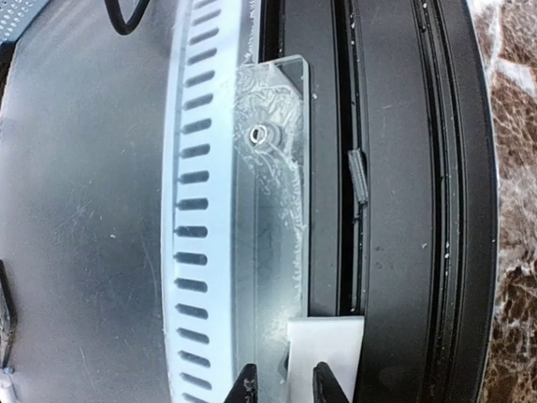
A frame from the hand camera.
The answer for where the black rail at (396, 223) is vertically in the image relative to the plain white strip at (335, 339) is up.
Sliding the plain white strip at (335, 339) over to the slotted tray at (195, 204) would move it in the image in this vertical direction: up.
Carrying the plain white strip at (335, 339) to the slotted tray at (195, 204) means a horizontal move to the left in the frame.
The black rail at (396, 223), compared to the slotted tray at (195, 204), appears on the right side in the image.
